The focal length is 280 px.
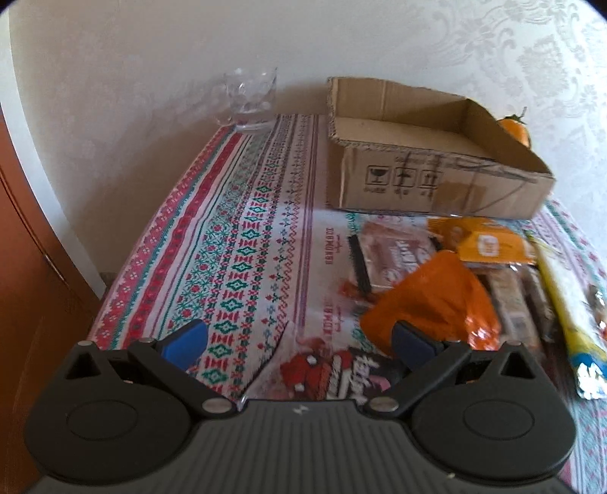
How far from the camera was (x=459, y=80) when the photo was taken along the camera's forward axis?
35.5 centimetres

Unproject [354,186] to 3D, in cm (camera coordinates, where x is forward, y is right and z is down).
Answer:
(23.2, 4.7, -5.8)

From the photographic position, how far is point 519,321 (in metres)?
0.149

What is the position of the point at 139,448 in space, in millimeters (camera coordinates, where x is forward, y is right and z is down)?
(40, -33, 39)

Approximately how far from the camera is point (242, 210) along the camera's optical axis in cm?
25.5

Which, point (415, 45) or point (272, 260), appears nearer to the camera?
point (272, 260)

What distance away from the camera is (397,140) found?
353mm

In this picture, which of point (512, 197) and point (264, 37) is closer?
point (512, 197)

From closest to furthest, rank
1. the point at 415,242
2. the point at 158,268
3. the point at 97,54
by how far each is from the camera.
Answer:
the point at 415,242, the point at 158,268, the point at 97,54

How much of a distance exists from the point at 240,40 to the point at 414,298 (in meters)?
0.438

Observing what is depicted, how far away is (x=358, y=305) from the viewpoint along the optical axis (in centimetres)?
18.9

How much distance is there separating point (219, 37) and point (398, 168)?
1.193ft

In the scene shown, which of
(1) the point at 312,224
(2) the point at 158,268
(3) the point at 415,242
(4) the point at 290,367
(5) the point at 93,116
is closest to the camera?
(4) the point at 290,367

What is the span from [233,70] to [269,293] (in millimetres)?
342

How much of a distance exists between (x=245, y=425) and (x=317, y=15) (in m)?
0.475

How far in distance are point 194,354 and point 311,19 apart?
0.451 m

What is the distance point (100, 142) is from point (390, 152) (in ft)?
1.918

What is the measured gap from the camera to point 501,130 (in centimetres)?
28.9

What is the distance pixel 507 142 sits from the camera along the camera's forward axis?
28.1cm

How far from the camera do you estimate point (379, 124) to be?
39.5 cm

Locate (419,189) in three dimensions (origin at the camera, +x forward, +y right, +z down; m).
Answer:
(0.229, 0.106, -0.059)

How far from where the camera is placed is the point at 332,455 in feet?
0.146

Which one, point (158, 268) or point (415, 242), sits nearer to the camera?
point (415, 242)
